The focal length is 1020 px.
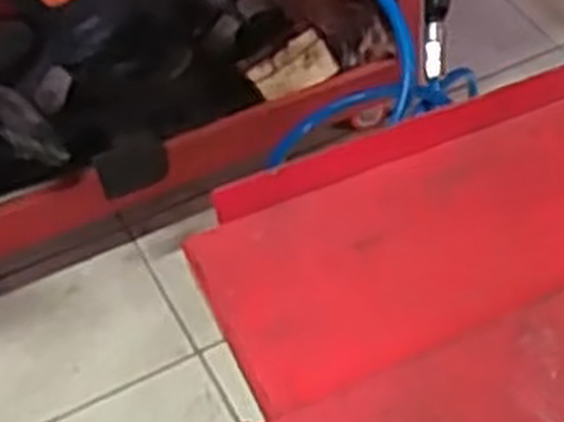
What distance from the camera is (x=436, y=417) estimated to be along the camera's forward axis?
2.035ft

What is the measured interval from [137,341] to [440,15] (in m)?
0.457

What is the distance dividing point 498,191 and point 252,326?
214 mm

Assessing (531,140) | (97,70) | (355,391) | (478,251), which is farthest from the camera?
(97,70)

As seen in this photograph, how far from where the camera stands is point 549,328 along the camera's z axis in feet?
2.125

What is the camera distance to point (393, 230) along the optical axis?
74.9 cm

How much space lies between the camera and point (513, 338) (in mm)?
646

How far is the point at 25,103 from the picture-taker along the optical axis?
1.135m

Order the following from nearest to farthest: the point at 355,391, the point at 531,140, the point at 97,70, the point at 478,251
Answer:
the point at 355,391 → the point at 478,251 → the point at 531,140 → the point at 97,70

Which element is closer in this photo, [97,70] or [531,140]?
[531,140]

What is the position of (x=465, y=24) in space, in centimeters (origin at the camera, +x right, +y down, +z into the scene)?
(24.8, -25.4, 136.9)

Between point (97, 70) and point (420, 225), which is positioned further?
point (97, 70)

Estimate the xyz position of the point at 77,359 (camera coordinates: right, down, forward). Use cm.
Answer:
(-20.3, 15.1, 107.8)

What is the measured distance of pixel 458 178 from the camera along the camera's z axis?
2.542 feet

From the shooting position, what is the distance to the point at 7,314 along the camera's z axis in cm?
113.2

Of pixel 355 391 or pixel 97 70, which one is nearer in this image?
pixel 355 391

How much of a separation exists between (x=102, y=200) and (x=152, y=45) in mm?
243

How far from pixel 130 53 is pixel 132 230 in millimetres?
225

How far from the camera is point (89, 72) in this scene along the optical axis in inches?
49.42

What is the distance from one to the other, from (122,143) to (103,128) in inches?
3.00

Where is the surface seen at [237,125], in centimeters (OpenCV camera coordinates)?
(-4.6, -9.3, 113.3)

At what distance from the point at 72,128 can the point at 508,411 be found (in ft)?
2.246

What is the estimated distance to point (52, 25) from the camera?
4.264ft
